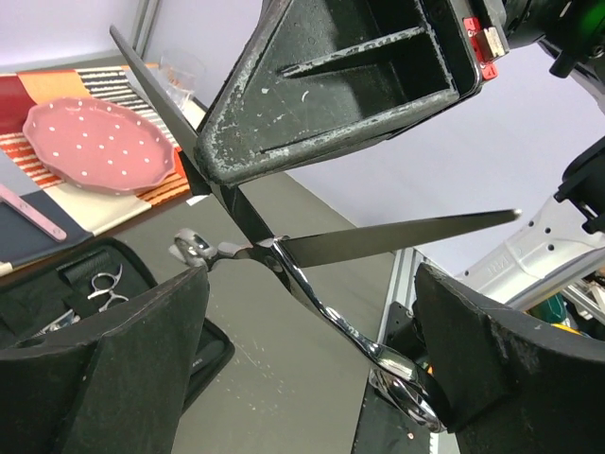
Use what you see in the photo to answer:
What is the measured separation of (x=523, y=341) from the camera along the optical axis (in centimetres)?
7.4

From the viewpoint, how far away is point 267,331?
0.500m

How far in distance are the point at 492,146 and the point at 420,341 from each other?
403 mm

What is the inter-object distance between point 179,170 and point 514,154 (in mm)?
609

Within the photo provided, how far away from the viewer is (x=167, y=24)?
2.539ft

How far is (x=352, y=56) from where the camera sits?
108mm

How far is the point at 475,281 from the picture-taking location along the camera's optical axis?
477 millimetres

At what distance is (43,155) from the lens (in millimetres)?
472

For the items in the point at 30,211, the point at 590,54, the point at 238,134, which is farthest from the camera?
the point at 30,211

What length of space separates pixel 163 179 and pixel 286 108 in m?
0.496

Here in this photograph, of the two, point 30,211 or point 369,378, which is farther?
point 369,378

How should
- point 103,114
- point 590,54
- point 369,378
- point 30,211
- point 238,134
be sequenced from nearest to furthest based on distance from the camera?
point 238,134 < point 590,54 < point 30,211 < point 369,378 < point 103,114

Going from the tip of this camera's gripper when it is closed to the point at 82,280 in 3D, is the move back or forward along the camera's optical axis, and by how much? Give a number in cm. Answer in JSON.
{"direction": "forward", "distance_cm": 24.6}

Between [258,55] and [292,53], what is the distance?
1.1cm

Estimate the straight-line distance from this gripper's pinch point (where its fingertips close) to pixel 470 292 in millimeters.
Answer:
61

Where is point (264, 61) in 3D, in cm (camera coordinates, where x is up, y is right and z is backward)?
(4.6, -1.2, -10.1)

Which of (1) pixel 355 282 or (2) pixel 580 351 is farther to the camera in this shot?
(1) pixel 355 282

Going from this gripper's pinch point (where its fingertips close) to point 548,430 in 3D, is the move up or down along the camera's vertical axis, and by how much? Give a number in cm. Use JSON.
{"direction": "down", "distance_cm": 1.8}

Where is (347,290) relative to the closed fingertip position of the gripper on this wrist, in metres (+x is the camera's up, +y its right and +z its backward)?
(-0.091, 0.069, -0.495)

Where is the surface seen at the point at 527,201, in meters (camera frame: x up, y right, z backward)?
(0.051, 0.437, -0.729)

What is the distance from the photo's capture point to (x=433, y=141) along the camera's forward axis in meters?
0.726

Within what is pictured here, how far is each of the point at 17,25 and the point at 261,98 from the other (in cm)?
68.8

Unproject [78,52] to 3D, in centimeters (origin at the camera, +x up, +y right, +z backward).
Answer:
(33.0, -43.1, -68.8)

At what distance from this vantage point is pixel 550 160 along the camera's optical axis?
0.676 metres

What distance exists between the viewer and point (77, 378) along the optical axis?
67 millimetres

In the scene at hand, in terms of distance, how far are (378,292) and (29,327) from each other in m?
0.523

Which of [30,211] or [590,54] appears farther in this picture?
[30,211]
